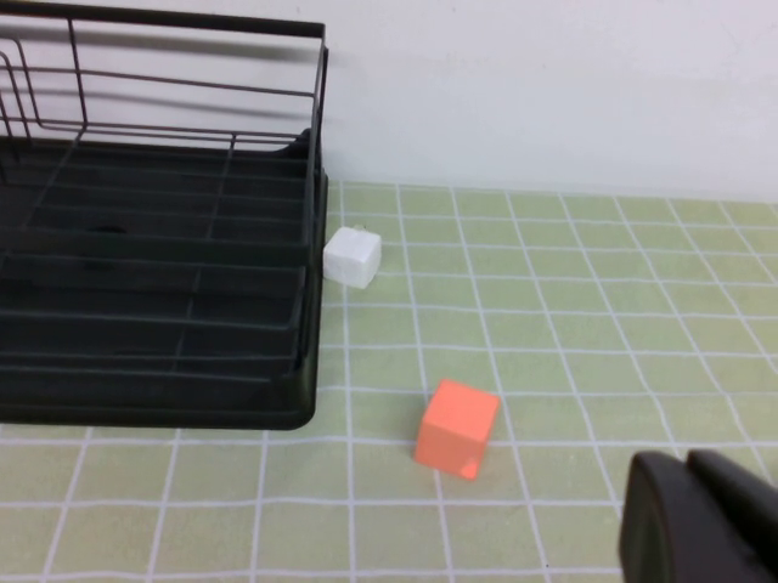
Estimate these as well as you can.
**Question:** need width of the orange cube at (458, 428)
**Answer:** roughly 4 cm

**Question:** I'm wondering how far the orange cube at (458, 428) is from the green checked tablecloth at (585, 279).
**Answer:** roughly 21 cm

